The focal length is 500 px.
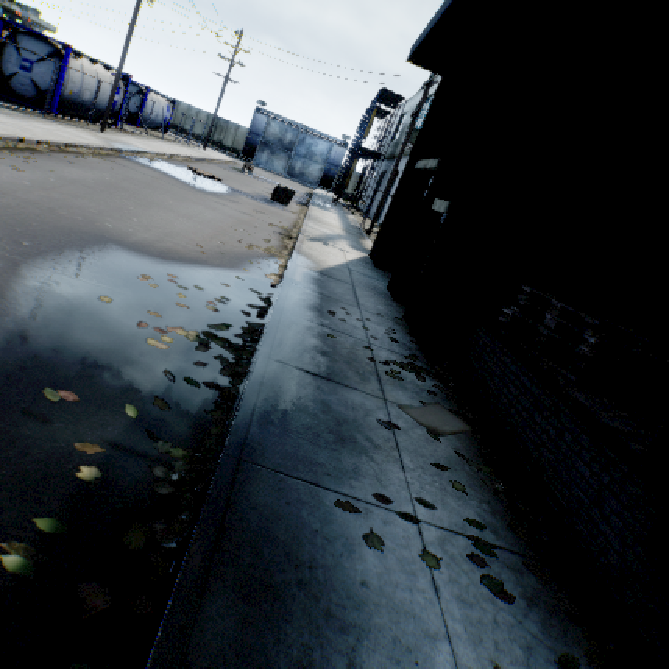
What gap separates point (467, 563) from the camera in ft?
11.6

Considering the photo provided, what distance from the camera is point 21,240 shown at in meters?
6.30

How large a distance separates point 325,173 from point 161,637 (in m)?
59.4

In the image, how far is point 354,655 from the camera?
2557mm

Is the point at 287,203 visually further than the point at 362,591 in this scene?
Yes

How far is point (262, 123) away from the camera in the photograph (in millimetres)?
55964

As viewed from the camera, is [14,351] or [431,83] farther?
[431,83]

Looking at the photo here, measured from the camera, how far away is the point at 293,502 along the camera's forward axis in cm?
340

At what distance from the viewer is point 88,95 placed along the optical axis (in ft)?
73.4

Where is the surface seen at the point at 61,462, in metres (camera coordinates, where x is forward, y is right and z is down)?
(3.19, -1.70, 0.78)

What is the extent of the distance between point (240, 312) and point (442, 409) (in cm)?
302

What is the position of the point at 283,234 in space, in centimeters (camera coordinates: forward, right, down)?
(1510, -159, -311)

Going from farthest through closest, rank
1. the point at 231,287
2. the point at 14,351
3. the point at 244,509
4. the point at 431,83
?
the point at 431,83
the point at 231,287
the point at 14,351
the point at 244,509

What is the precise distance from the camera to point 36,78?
19710mm

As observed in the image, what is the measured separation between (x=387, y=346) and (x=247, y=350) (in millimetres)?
2451

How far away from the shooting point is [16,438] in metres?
3.21

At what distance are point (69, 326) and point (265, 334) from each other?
83.7 inches

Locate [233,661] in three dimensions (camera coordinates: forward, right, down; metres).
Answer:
(2.29, -0.43, 1.38)

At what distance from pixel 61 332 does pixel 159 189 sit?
35.6 ft

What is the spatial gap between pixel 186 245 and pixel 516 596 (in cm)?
788

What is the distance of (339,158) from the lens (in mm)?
57457

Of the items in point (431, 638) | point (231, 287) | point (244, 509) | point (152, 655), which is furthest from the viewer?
point (231, 287)

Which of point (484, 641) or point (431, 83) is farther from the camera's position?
point (431, 83)
